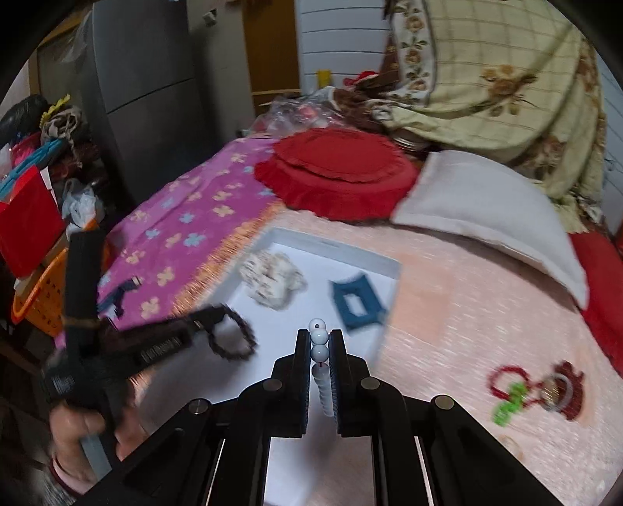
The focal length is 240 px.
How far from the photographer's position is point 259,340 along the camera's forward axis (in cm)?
27.6

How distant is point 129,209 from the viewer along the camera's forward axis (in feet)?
3.236

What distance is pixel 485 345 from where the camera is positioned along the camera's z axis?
251 millimetres

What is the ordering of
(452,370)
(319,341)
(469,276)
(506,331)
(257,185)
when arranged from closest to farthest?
(319,341) → (452,370) → (506,331) → (469,276) → (257,185)

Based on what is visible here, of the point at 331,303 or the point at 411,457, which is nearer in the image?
the point at 411,457

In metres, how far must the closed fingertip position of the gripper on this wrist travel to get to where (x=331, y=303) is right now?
0.179

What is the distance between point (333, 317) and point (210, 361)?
16.2 cm

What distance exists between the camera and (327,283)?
0.328 m

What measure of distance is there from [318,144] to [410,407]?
49.7cm

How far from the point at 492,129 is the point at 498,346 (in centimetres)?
69.5

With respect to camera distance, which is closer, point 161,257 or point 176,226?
point 161,257

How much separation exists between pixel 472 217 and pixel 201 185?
0.616 metres

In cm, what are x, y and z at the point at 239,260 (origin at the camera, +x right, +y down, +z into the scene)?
(-10.3, -2.1, 32.2)

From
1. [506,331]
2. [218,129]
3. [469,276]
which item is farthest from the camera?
[218,129]

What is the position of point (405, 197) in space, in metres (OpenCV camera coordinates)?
(0.171, -0.145, 0.405)

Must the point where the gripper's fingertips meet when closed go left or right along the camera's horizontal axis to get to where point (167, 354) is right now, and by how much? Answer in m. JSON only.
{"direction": "left", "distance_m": 0.092}

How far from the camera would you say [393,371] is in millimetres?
246

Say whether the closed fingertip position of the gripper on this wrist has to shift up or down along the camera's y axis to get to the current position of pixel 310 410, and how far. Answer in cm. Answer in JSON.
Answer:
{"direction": "down", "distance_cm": 10.3}

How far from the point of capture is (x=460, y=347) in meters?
0.255

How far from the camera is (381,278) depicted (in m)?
0.328

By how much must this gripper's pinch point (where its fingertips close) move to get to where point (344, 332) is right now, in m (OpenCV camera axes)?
(0.035, 0.031, 0.149)

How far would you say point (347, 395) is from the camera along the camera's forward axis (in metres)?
0.076

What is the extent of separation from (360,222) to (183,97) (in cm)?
124.1

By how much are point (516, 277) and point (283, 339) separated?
1.332 feet

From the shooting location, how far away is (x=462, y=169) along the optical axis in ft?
1.193

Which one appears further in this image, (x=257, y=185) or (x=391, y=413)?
(x=257, y=185)

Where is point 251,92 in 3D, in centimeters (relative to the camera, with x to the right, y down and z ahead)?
(-35.7, -105.5, 104.3)
